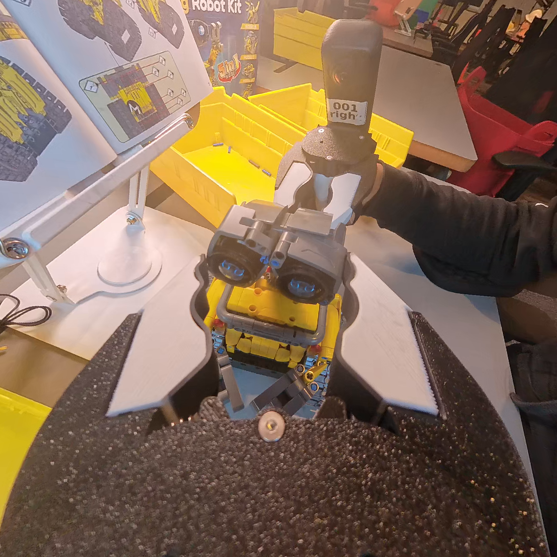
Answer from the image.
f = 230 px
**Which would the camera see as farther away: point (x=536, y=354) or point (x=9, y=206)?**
point (x=536, y=354)

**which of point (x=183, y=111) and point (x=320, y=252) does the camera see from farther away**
point (x=183, y=111)

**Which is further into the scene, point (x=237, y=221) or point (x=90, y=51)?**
point (x=90, y=51)

